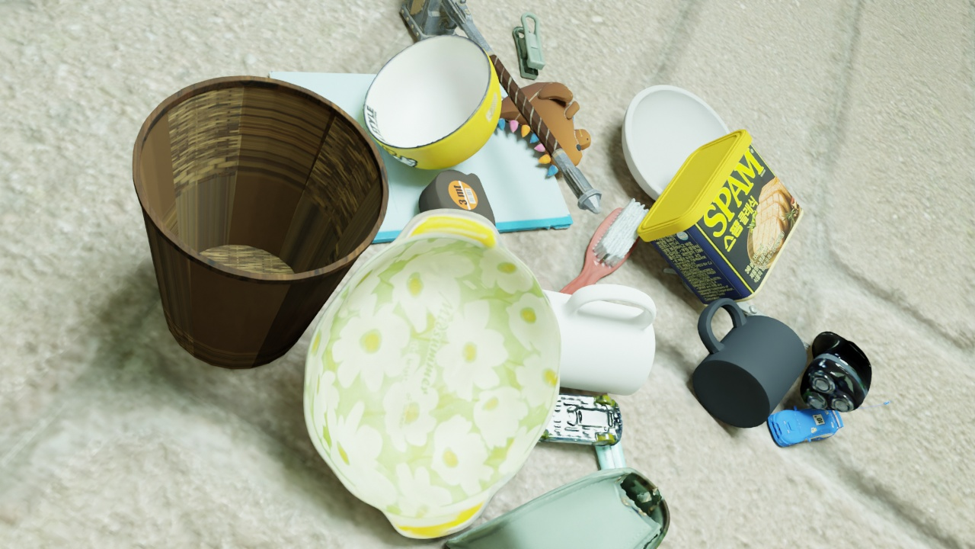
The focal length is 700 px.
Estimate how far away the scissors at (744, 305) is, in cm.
70.1
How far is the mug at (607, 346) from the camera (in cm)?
55.3
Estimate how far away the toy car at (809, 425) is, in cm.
64.4
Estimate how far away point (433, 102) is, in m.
0.569
